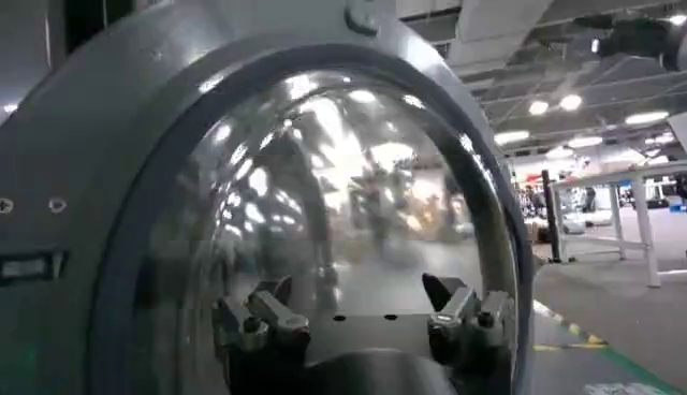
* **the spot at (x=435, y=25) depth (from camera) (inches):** 257.0
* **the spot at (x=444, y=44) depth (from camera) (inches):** 262.4
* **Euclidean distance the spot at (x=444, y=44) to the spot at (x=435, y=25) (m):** 0.394
